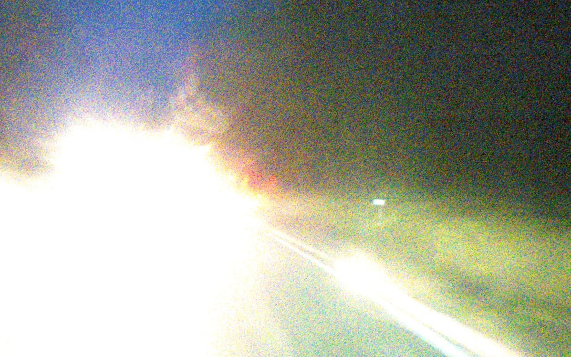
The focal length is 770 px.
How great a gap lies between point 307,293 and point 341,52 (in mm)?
32599

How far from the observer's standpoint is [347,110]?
38752 millimetres

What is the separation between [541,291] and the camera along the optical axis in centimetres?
981

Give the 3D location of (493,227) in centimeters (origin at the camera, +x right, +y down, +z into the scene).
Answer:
(376, 85, 1410)

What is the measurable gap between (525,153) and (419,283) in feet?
26.2

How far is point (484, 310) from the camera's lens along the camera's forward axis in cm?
845

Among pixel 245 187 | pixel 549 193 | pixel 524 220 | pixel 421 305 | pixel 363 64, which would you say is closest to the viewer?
pixel 421 305

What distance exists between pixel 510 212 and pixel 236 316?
862 centimetres

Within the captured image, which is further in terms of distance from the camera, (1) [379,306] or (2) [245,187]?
(2) [245,187]

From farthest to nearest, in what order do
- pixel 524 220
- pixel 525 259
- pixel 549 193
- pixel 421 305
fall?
pixel 549 193, pixel 524 220, pixel 525 259, pixel 421 305

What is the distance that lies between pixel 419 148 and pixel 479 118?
22.4 ft

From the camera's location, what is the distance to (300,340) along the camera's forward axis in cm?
787

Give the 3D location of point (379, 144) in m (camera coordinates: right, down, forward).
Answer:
(4.21, -1.45, 34.66)

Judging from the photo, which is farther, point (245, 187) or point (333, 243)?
point (245, 187)

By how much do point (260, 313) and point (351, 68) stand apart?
3406 cm

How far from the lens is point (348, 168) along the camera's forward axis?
3741 centimetres

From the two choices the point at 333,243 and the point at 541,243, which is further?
the point at 333,243

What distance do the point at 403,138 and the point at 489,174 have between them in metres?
11.7

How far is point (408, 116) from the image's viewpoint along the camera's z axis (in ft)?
101

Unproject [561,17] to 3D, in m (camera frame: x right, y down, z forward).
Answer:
(5.98, -3.33, 16.96)

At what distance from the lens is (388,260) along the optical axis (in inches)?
512

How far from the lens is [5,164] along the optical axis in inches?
1551

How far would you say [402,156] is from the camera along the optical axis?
3073 cm
